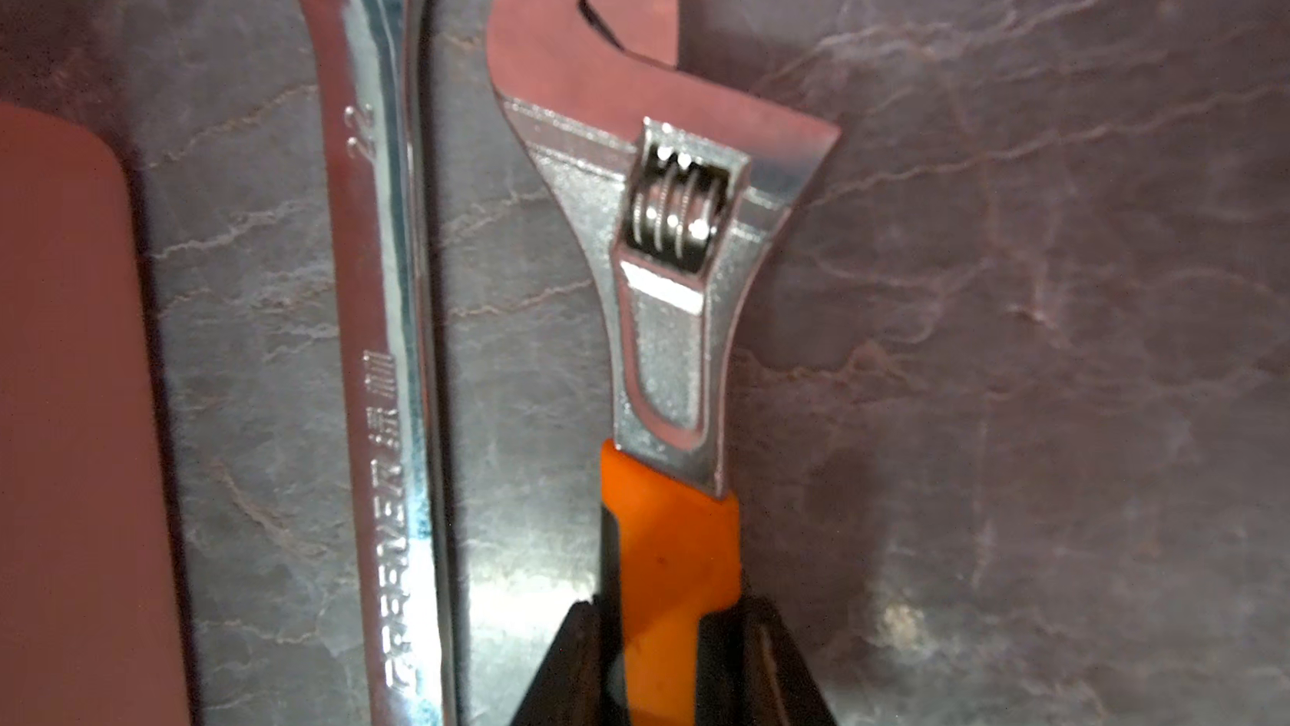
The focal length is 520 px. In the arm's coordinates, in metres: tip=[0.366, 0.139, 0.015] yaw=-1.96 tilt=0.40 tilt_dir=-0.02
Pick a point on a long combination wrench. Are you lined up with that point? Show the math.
Long combination wrench: at (382, 284)
Going straight down, the gripper lands at: (671, 634)
Offset right in the image ≈ -0.057 m
Offset up in the image ≈ 0.059 m
Image right, in the arm's axes = (cos(yaw), sin(yaw)) = (cos(-1.96), sin(-1.96)) = (-0.379, -0.925)
Image up, in the arm's axes = (-sin(yaw), cos(yaw)) = (0.925, -0.379)
Move = offset right × image right + offset up × image up = -0.057 × (-0.379, -0.925) + 0.059 × (0.925, -0.379) = (0.076, 0.030) m
Goal = tip + move = (0.366, 0.139) + (0.076, 0.030) = (0.442, 0.169) m
Distance to move = √(0.076² + 0.030²) = 0.082 m
Lined up (within 0.02 m)? 0.082 ≥ 0.02, so no
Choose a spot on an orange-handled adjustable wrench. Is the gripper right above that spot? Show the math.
Orange-handled adjustable wrench: at (656, 246)
Going straight down, the gripper lands at: (671, 634)
Offset right in the image ≈ -0.002 m
Offset up in the image ≈ 0.065 m
Image right, in the arm's axes = (cos(yaw), sin(yaw)) = (cos(-1.96), sin(-1.96)) = (-0.379, -0.925)
Image up, in the arm's axes = (-sin(yaw), cos(yaw)) = (0.925, -0.379)
Move = offset right × image right + offset up × image up = -0.002 × (-0.379, -0.925) + 0.065 × (0.925, -0.379) = (0.061, -0.023) m
Goal = tip + move = (0.366, 0.139) + (0.061, -0.023) = (0.427, 0.116) m
Distance to move = √(0.061² + (-0.023)²) = 0.065 m
Lined up (within 0.02 m)? 0.065 ≥ 0.02, so no
